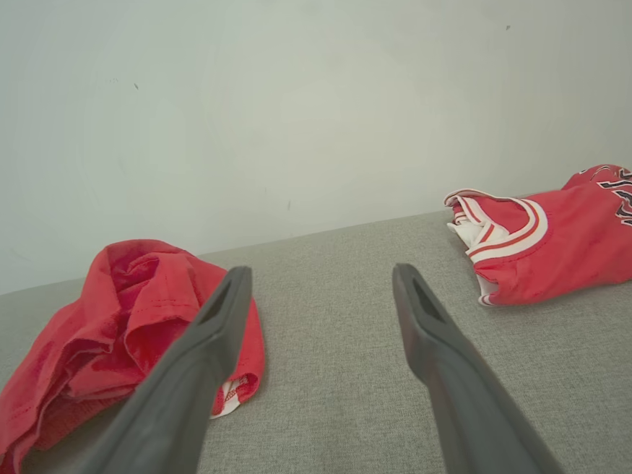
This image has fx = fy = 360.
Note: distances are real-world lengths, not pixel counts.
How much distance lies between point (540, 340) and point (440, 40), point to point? 470 mm
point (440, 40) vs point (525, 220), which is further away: point (440, 40)
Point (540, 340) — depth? 218 mm
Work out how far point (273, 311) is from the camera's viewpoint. 315 mm
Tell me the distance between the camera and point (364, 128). 576 mm
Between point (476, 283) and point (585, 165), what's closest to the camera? point (476, 283)
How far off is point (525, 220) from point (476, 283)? 74 mm
